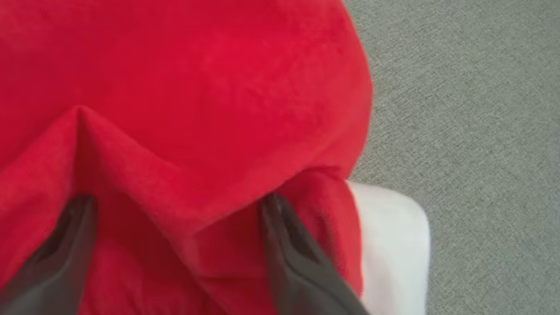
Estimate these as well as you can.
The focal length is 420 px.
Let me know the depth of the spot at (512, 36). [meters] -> 0.25 meters
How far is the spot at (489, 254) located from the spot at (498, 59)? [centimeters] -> 11 centimeters
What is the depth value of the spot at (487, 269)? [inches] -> 7 inches
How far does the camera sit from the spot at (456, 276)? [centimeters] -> 18 centimeters
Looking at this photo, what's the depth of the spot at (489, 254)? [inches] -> 7 inches
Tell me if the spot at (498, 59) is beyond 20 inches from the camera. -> Nope
